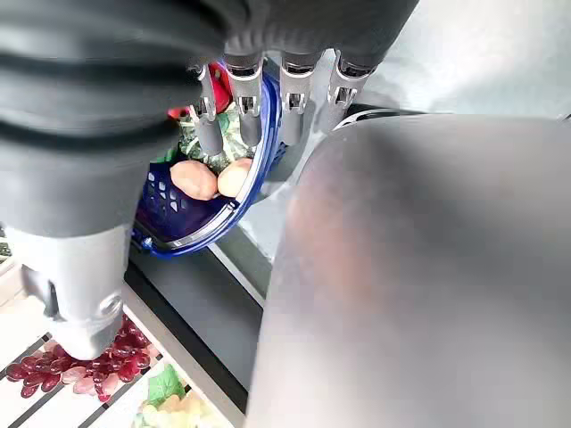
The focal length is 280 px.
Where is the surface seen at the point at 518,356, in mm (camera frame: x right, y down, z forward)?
(63, 32, 71)

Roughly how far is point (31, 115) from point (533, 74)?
63.3 centimetres

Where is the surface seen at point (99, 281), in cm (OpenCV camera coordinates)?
(-6.3, 2.0, 10.7)

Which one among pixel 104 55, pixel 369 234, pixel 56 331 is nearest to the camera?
pixel 104 55

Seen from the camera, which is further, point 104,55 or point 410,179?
point 410,179

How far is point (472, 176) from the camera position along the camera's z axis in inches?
2.88

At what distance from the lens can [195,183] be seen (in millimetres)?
498

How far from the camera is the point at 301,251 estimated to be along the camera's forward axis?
0.08 metres

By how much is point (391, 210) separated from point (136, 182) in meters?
0.07

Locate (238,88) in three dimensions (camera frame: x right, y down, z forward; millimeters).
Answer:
(-13, -60, 121)

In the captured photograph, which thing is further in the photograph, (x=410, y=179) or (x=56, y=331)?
(x=56, y=331)

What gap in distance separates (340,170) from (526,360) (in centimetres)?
6.7

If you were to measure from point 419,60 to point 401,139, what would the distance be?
51.2cm

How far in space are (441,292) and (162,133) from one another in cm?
9.0

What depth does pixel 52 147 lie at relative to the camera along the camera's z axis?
0.05 m

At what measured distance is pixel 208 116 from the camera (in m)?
0.17

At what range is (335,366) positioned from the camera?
84 millimetres

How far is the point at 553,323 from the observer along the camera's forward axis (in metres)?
0.07

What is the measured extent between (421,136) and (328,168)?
0.03 m

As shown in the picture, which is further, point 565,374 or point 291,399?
point 291,399

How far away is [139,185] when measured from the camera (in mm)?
90

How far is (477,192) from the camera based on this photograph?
7.0 cm

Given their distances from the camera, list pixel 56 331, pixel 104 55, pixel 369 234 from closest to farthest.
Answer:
pixel 104 55 < pixel 369 234 < pixel 56 331
